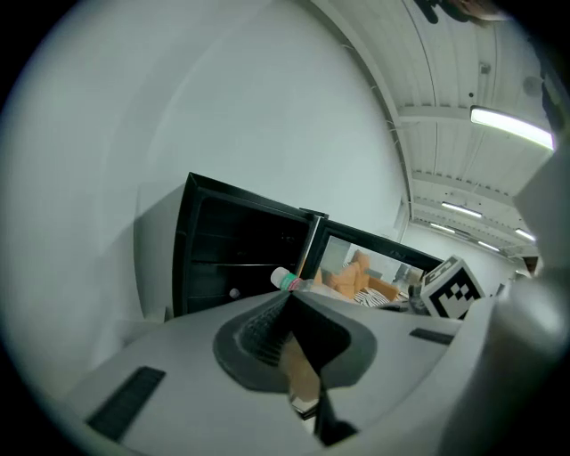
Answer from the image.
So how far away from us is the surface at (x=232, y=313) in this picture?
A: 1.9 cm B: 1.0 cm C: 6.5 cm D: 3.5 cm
C: 6.5 cm
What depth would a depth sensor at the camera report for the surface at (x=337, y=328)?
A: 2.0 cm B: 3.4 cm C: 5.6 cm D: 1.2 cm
C: 5.6 cm
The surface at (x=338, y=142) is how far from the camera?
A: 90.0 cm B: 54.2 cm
A: 90.0 cm
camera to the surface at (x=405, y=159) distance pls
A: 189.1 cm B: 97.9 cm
A: 189.1 cm
